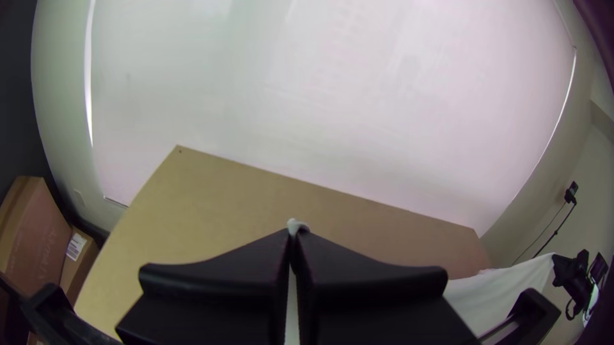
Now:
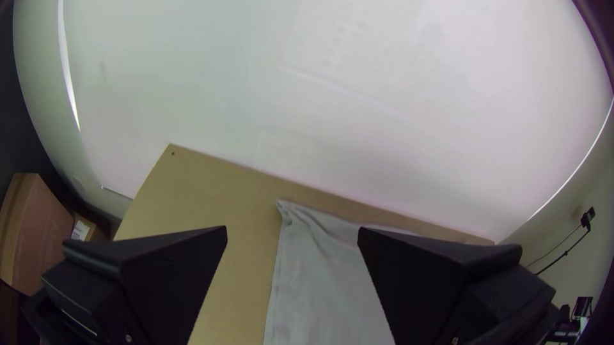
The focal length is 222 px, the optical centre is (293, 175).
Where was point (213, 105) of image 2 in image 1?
[215, 111]
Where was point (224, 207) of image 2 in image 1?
[222, 188]
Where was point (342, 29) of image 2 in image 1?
[307, 51]
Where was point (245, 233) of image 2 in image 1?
[239, 206]
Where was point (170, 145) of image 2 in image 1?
[177, 146]
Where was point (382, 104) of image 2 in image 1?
[341, 103]
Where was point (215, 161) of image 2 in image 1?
[213, 158]
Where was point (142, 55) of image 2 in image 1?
[161, 70]
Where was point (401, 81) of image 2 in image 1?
[352, 84]
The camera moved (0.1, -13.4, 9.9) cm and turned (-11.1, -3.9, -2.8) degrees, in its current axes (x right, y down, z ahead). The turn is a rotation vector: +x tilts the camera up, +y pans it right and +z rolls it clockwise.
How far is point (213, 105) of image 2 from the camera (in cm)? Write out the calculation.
Match in image 1: (215, 111)
Lens distortion: too large to triangulate
Depth by eye: about 38.4 cm
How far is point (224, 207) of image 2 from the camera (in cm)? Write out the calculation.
Match in image 1: (222, 188)
Lens distortion: small
Corrected for the turn = (222, 188) rotated by (11.1, 3.9, 2.8) degrees = (238, 142)
Shift in y = 142 - 207 = -65 px
Pixels from centre = 142 - 175 = -33 px
Depth = (focal length * move down - pixels from centre * move ahead) / shift = (222 * (-13.4) - (-33) * 9.9) / (-65) = (-2974.8 - (-326.7)) / (-65) = -2648.1 / (-65) = 40.7 cm
